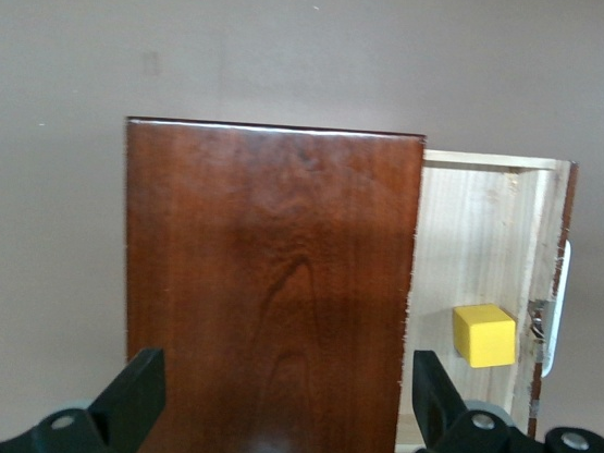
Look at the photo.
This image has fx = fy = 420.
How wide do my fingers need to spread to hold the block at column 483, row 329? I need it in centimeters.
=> I'd say 6.4 cm.
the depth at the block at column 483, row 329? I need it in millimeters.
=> 438 mm, roughly.
